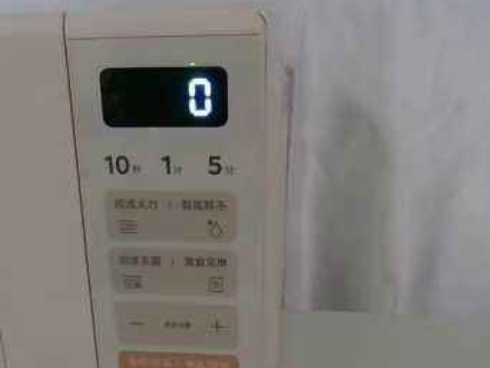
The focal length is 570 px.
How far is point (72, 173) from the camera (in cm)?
24.6
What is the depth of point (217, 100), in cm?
22.8
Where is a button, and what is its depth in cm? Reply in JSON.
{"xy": [161, 324], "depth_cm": 26.6}
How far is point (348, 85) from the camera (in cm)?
54.7
